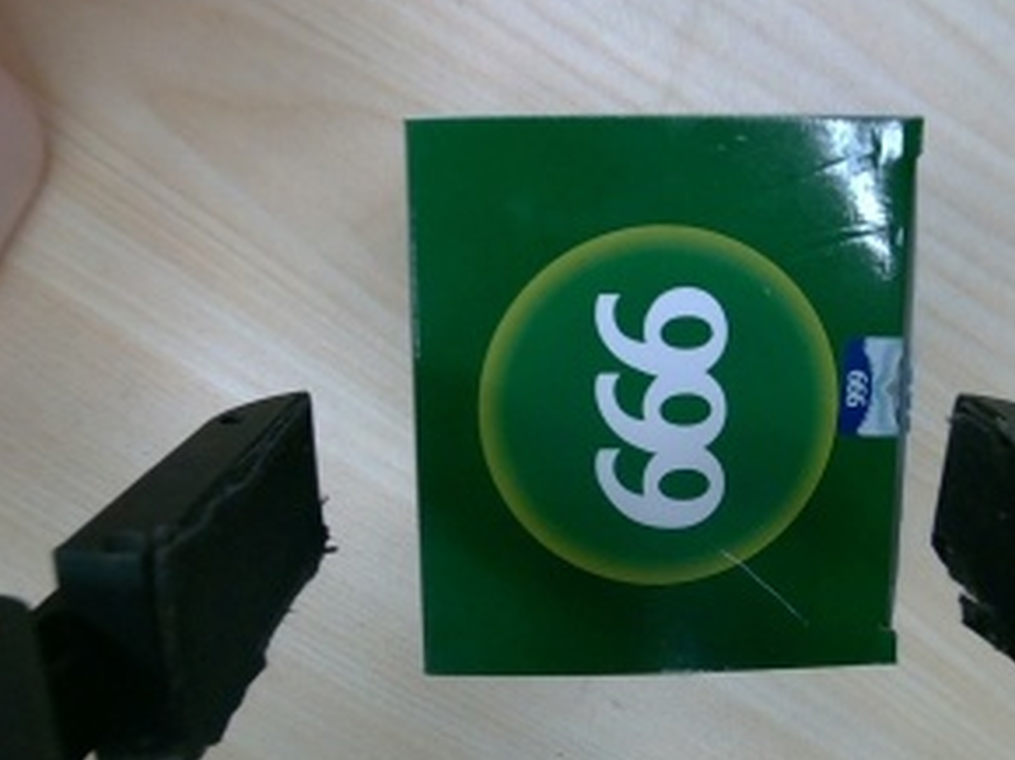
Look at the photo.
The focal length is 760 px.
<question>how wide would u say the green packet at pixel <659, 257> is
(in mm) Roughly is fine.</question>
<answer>Approximately 73 mm.</answer>
